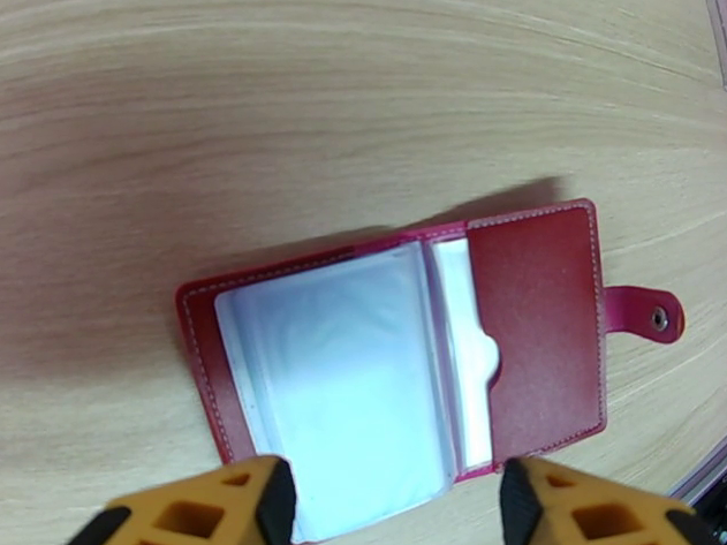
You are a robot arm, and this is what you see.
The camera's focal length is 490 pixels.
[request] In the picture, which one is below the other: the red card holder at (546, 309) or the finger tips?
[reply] The finger tips.
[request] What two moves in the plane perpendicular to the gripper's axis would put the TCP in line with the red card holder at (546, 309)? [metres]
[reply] 0.059 m to the right, then 0.022 m down.
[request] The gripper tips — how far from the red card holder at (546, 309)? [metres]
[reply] 0.110 m.
